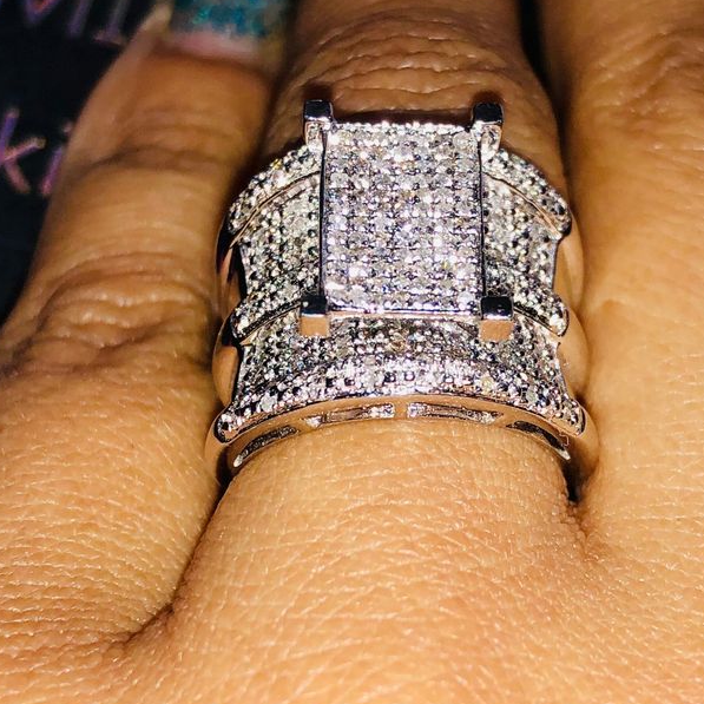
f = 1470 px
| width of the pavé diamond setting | 2.1 centimeters |
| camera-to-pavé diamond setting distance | 9.1 centimeters |
